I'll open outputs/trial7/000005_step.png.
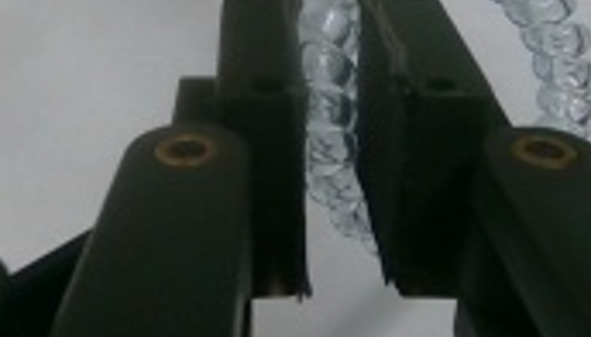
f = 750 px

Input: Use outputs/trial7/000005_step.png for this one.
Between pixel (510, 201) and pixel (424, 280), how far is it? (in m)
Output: 0.022 metres
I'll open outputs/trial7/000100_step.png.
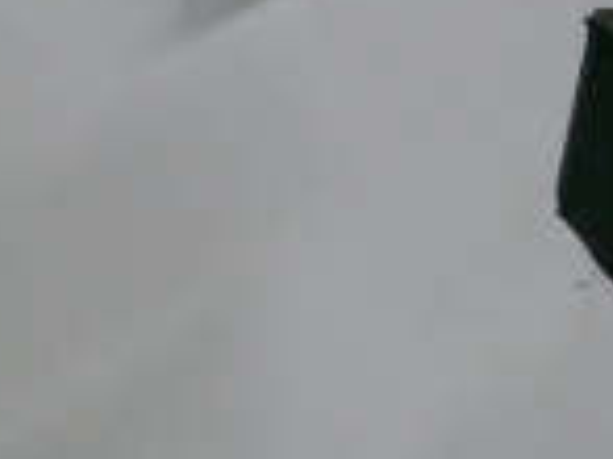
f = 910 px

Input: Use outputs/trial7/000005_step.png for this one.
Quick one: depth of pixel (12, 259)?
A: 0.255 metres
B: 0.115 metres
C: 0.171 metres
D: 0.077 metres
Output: C
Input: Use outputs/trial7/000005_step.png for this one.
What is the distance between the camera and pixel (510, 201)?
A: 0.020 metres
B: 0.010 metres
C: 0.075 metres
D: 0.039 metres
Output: C
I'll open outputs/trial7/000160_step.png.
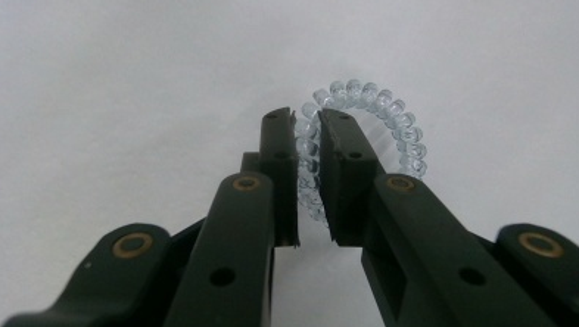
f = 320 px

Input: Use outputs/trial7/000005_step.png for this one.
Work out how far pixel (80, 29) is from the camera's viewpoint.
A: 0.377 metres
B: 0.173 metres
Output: B
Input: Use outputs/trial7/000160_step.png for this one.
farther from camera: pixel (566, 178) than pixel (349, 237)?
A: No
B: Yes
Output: B
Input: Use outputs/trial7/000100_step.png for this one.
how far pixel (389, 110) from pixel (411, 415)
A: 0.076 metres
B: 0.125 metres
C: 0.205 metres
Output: A
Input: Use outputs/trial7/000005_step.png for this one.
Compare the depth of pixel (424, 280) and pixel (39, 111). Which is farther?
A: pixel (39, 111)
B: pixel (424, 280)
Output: A
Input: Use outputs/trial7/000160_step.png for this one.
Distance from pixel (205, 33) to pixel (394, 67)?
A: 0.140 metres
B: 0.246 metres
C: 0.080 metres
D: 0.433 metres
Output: C
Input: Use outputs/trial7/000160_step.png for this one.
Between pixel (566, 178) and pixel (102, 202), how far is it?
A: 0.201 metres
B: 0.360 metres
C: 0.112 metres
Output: A
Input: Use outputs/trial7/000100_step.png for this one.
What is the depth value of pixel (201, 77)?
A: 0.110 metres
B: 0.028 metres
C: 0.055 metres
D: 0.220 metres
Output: D
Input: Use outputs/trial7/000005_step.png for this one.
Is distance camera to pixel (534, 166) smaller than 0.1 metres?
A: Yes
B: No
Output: A
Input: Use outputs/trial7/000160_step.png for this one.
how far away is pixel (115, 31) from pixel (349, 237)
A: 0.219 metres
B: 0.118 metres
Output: B
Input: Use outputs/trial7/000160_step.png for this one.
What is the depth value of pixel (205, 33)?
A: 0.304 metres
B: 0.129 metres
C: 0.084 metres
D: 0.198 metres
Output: B
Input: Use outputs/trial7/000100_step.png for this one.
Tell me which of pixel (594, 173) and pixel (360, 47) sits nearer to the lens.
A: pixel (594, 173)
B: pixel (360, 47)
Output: A
